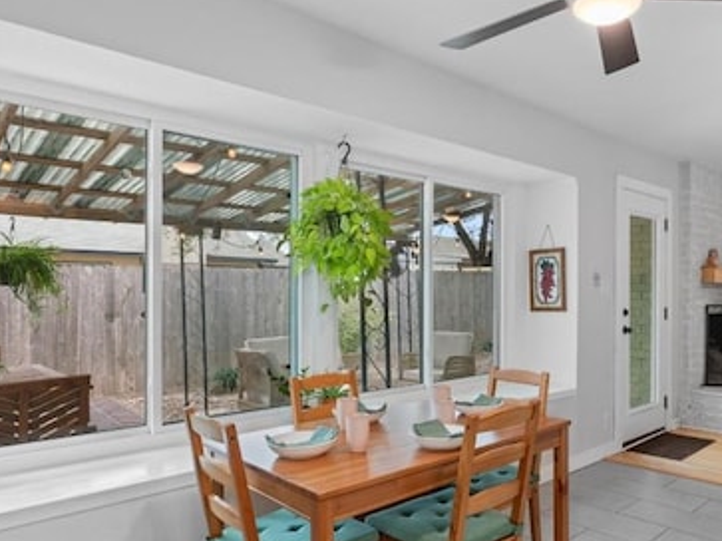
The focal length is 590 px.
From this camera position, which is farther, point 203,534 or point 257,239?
point 257,239

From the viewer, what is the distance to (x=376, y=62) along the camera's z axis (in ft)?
10.0

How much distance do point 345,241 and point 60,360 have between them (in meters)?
1.32

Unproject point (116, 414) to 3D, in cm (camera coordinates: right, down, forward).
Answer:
(-107, 65, 276)

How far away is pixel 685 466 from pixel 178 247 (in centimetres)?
385

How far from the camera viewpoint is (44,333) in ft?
8.64

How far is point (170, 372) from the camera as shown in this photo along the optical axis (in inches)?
114

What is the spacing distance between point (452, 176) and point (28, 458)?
2.92m

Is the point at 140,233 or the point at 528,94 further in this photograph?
the point at 528,94

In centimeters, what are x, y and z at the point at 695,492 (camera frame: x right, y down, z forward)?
(223, 148, 359)

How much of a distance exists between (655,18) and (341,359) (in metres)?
2.47

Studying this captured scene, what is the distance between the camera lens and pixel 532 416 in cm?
198

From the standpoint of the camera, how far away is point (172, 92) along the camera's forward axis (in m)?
2.67

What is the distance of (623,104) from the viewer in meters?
3.92

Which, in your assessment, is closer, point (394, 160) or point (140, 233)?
point (140, 233)

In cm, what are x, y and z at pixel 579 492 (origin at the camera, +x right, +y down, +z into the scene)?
(146, 148, 369)

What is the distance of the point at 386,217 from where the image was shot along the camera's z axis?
3.00 meters

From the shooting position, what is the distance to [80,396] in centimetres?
269

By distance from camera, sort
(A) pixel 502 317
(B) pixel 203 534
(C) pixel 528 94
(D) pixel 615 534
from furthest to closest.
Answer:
(A) pixel 502 317 > (C) pixel 528 94 > (D) pixel 615 534 > (B) pixel 203 534

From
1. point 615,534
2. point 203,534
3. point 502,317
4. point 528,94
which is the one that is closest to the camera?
point 203,534

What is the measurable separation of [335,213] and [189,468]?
1.31m

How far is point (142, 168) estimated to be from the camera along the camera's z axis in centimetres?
288

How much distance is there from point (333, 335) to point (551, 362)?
1921 millimetres
